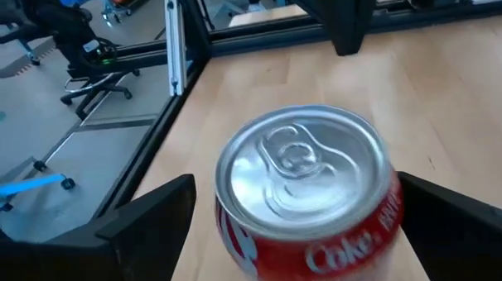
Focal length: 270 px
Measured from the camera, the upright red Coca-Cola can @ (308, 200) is 8 cm away.
